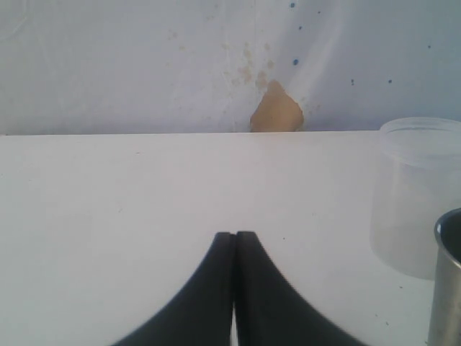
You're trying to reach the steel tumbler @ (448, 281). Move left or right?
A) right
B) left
A
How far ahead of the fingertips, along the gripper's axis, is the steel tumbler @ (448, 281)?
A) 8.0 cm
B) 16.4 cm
A
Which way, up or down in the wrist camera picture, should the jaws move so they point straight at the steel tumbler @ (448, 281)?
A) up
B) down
B
